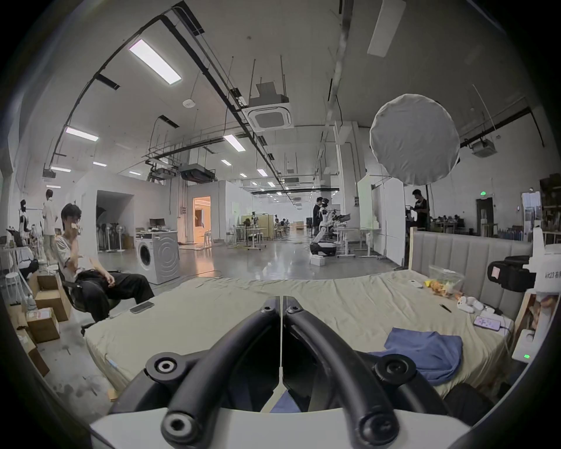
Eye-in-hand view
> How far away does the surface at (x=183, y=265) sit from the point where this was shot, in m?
3.52
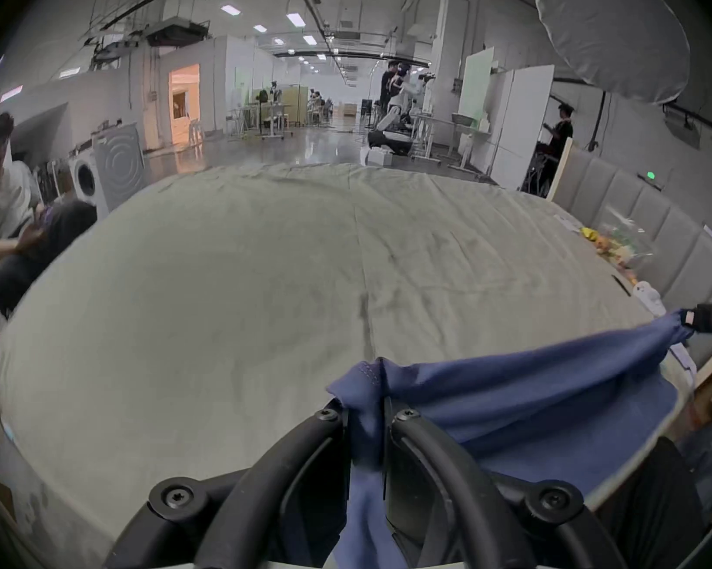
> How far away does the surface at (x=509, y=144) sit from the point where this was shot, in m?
2.50
